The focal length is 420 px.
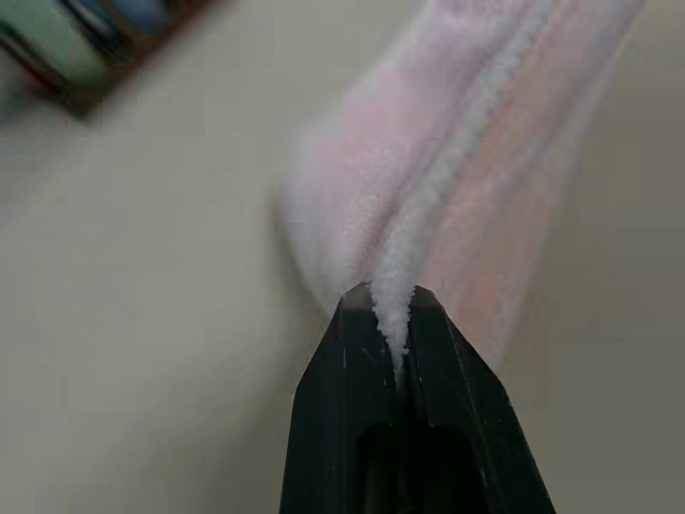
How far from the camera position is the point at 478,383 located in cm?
6.4

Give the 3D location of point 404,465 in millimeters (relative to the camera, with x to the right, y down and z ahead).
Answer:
(9, 31, 63)

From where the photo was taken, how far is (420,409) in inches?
2.38

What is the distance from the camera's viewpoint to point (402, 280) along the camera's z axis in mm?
78

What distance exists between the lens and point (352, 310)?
0.073 meters

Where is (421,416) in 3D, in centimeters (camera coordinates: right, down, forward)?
(1.1, 2.2, 6.0)

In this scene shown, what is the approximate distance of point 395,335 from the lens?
0.069m

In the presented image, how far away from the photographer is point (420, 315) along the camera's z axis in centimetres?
7.2

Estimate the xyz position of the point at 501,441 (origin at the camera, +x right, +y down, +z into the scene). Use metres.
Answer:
(0.022, 0.025, 0.058)

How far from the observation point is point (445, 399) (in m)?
0.060

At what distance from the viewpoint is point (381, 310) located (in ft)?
0.239

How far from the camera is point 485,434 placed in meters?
0.058
